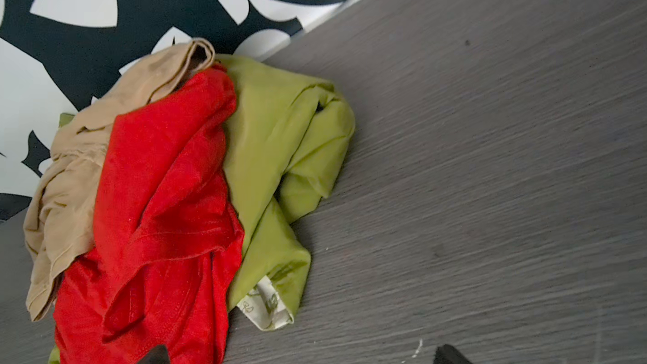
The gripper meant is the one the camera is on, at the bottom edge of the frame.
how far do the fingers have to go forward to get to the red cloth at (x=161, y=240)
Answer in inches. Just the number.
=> 5.0
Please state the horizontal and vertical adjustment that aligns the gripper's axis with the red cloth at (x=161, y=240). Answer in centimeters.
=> left by 10.5 and down by 5.1
